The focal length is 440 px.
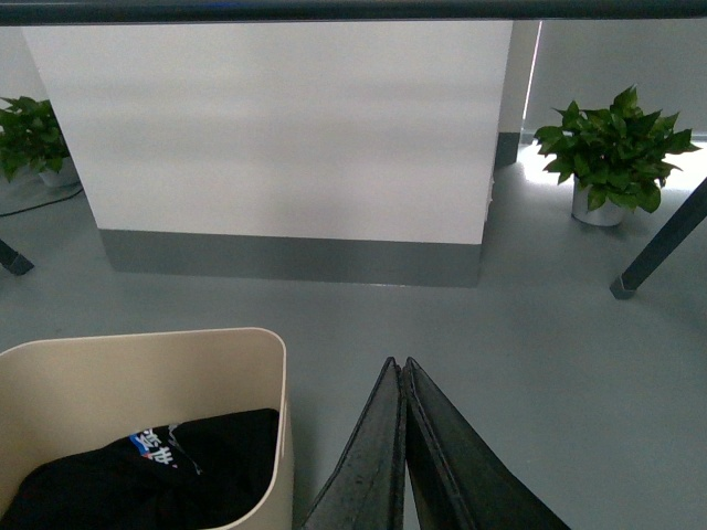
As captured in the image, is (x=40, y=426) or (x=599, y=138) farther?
(x=599, y=138)

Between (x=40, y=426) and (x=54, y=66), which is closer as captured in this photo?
(x=40, y=426)

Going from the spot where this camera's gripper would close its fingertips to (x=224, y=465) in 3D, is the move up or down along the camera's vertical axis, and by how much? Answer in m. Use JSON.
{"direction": "down", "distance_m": 0.236}

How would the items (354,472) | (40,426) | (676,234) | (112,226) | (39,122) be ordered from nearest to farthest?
(354,472) → (40,426) → (676,234) → (112,226) → (39,122)

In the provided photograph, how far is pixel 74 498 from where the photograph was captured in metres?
0.555

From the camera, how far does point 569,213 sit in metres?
1.318

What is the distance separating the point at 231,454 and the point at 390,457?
57.7cm

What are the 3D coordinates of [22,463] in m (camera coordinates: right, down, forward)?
(-0.429, 0.250, 0.564)

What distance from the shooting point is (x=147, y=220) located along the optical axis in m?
1.018

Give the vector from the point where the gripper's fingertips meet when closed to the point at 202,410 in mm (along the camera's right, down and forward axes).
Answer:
(-226, 180, 533)

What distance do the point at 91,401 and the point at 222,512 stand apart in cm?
24.9

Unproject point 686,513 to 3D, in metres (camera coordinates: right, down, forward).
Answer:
(0.447, 0.328, 0.587)

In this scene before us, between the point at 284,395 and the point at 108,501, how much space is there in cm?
28.5

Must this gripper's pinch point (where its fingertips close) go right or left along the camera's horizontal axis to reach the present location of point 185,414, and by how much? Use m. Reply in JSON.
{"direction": "left", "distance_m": 0.253}

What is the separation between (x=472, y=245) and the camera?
96.2 centimetres

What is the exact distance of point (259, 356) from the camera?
1.911 feet

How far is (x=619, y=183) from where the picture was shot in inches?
44.76

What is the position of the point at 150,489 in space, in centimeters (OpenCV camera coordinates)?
(-26.3, 28.5, 56.5)

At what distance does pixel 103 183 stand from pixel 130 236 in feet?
0.451

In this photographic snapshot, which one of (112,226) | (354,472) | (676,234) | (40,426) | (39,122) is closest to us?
(354,472)

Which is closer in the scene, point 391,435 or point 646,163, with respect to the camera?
point 391,435

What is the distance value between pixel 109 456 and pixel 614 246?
120.8cm

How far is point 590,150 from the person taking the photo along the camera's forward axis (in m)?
1.177

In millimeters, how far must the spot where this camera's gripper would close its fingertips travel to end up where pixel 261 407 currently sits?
580

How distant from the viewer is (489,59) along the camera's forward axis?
2.460ft

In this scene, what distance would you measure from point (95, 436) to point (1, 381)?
0.521ft

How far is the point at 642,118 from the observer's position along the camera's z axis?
1.163 m
